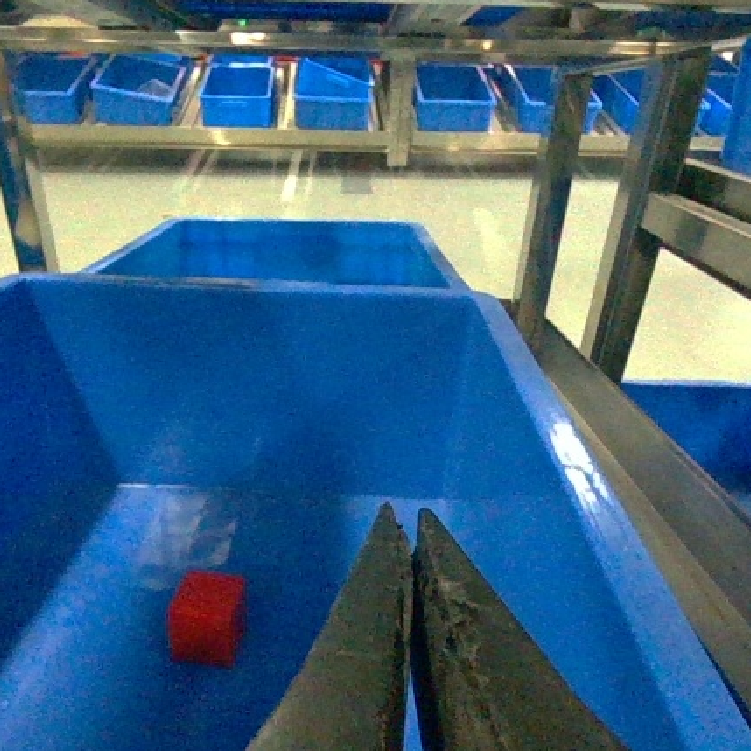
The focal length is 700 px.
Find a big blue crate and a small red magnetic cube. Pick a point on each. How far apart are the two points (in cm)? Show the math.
Big blue crate: at (135, 452), depth: about 55.4 cm
Small red magnetic cube: at (209, 604), depth: about 38.9 cm
Offset in the image plane: about 11.1 cm
Depth offset = 55.4 - 38.9 = 16.5 cm
Distance = sqrt(offset in the image plane^2 + depth offset^2) = sqrt(11.1^2 + 16.5^2) = 19.9 cm
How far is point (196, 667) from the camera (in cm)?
39.4
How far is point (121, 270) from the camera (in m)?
0.675
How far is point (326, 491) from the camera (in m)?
0.557
